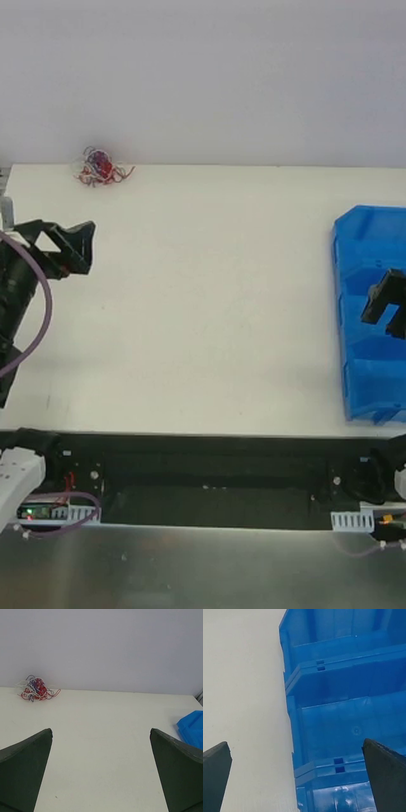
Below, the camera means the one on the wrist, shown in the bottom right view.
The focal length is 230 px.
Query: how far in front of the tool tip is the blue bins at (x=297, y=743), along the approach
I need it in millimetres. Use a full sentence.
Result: The remaining forward travel before the fingers are even with the blue bins at (x=297, y=743) is 119mm.
